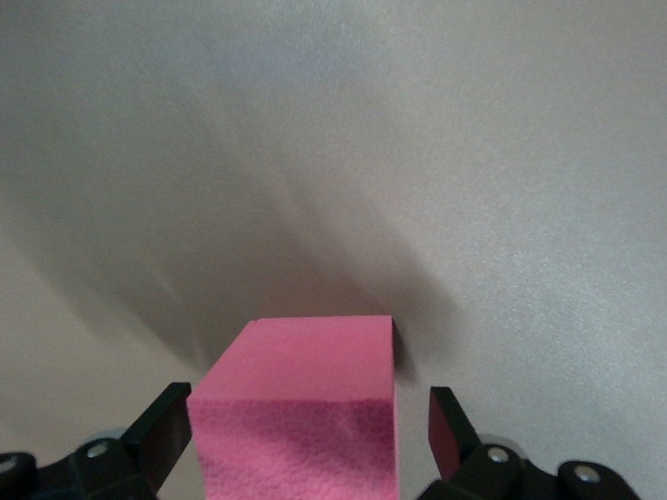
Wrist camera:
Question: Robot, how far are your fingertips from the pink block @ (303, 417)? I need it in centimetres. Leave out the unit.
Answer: 5.7

